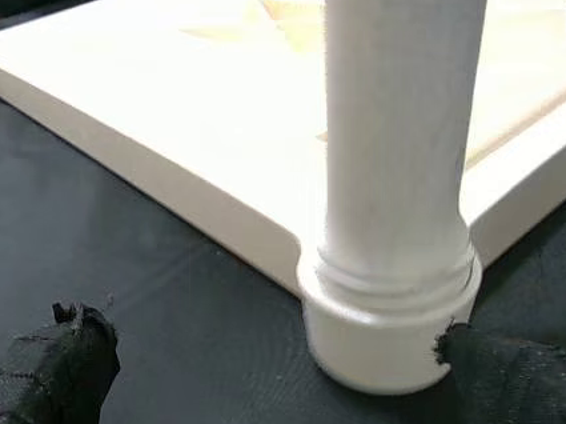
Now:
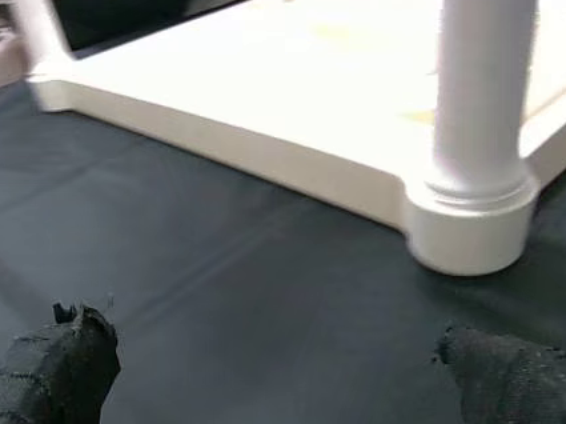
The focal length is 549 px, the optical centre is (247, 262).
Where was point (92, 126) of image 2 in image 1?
[7, 108]
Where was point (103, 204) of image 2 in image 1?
out of view
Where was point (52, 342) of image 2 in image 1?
on the gripper
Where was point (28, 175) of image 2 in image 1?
out of view
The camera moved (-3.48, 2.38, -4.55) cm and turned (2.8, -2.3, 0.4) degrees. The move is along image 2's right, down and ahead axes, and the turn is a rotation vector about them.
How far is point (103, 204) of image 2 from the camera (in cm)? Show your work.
In image 1: out of view, so can't triangulate
Depth ≈ 36.0 cm
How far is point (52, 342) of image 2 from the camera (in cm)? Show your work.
In image 1: it moves with the camera, so can't triangulate
Depth ≈ 8.5 cm
